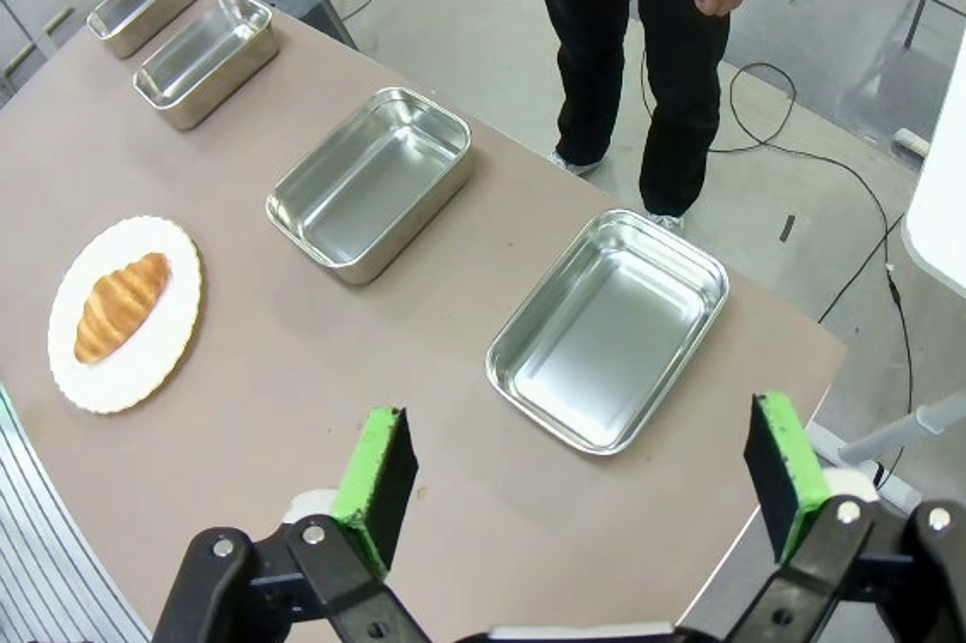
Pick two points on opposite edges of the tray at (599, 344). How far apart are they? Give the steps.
Physical size ≈ 13.0 cm
Opposite edges: (544, 279), (677, 379)
Size in pixels = √((677 - 544)² + (379 - 279)²) = 166 px
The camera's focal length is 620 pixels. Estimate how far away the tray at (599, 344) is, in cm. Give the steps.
Distance = focal length × physical size / size in pixels = 620 × 13.0 / 166 = 48.6 cm
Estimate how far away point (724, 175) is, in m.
1.67
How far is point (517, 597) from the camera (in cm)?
41.6
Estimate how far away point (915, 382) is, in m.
1.34
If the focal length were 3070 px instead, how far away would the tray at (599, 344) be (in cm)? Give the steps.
Distance = focal length × physical size / size in pixels = 3070 × 13.0 / 166 = 240.4 cm
